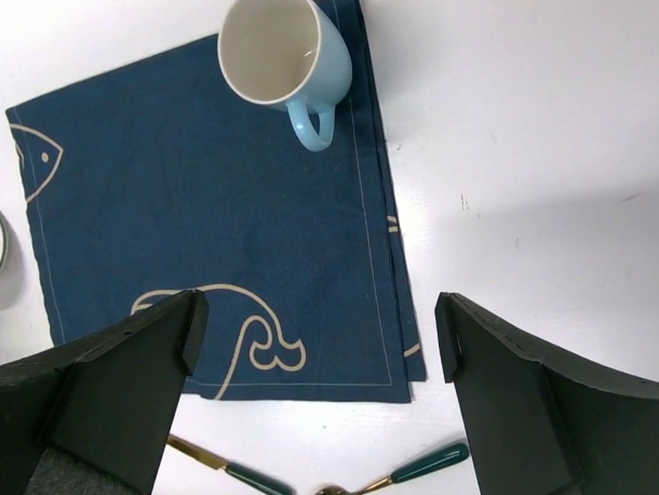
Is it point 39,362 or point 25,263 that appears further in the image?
point 25,263

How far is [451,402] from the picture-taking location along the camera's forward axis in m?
0.38

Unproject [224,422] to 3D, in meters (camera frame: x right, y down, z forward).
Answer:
(-0.117, 0.194, 0.470)

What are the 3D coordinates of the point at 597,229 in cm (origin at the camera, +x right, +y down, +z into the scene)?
(20.8, -1.4, 32.3)

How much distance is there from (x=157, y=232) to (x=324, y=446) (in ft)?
0.95

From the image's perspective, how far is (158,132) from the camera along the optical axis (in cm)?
45.5

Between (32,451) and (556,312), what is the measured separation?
0.36 meters

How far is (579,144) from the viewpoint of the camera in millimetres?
321

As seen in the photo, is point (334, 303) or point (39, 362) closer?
point (39, 362)

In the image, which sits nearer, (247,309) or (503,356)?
(503,356)

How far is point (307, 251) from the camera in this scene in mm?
409

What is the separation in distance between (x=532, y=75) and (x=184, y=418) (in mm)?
495

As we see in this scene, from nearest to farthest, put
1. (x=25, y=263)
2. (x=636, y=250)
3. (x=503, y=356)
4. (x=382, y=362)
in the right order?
(x=503, y=356) → (x=636, y=250) → (x=382, y=362) → (x=25, y=263)

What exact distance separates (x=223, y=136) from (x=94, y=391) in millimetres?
373

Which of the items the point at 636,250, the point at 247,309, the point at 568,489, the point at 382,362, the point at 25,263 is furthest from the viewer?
the point at 25,263

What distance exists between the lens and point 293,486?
17.65 inches

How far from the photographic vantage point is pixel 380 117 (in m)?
0.37

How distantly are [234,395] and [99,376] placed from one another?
391 millimetres

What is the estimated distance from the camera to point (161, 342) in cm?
12.1

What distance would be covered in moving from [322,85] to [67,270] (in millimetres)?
415

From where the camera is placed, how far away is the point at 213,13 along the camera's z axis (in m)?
0.42

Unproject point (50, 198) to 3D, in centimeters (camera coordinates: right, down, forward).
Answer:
(-34.6, -6.1, 52.5)

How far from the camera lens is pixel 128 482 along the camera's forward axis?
0.336ft
